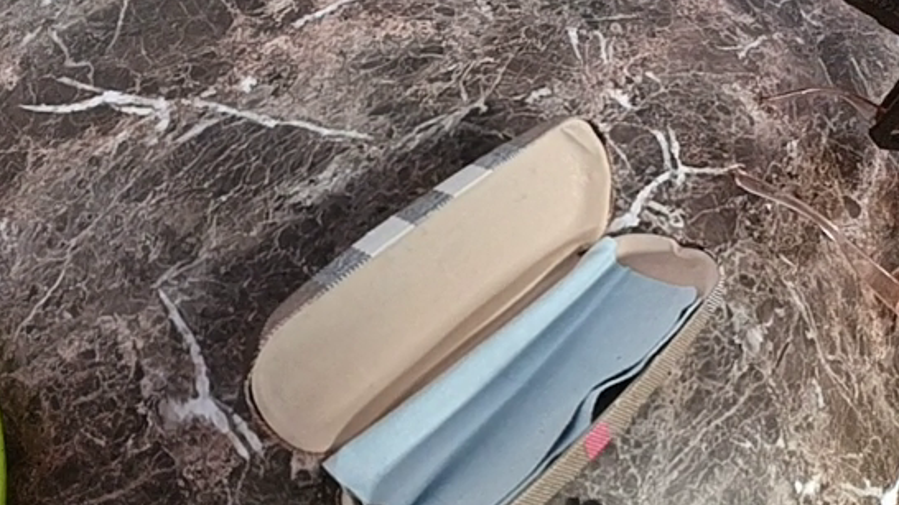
How broad is the open case located at (484, 341) in cm? Digits only.
9.4
